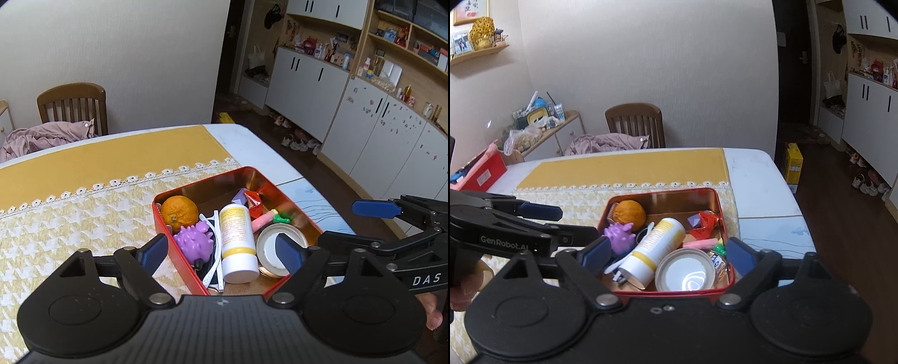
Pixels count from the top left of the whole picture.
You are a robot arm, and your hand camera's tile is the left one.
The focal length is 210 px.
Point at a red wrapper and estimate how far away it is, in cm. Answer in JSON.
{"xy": [253, 197], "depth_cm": 35.0}
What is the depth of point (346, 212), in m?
1.518
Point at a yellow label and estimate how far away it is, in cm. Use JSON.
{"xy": [234, 223], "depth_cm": 27.3}
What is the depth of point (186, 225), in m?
0.264
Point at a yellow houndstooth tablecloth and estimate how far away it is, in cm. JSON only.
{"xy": [70, 223], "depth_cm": 27.7}
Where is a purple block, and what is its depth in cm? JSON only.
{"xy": [239, 196], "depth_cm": 35.8}
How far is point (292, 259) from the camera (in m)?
0.109
